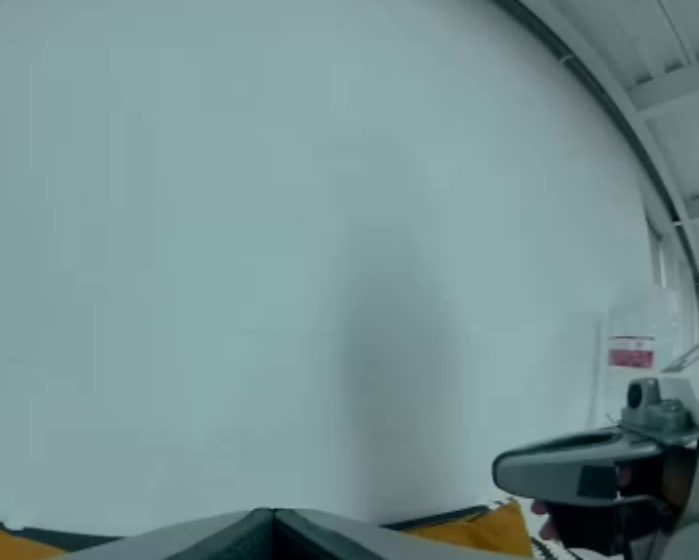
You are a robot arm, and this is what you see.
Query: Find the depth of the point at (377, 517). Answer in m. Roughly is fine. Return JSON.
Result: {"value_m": 0.50}
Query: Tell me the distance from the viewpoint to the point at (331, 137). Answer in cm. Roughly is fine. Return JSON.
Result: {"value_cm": 61}
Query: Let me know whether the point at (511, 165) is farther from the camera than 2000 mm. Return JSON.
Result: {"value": false}
